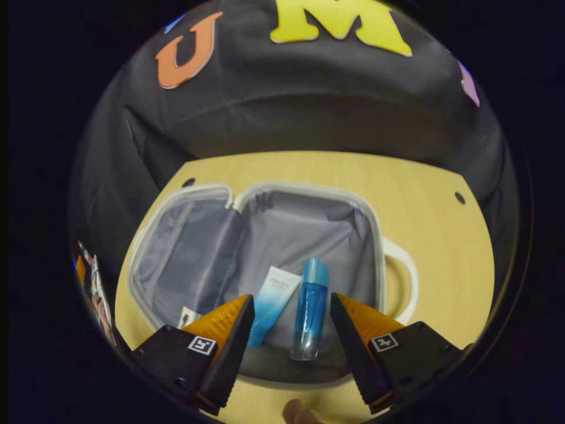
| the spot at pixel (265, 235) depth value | 13.2 in |
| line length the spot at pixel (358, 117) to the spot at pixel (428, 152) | 10.2 in |
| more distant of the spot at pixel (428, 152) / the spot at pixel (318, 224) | the spot at pixel (428, 152) |
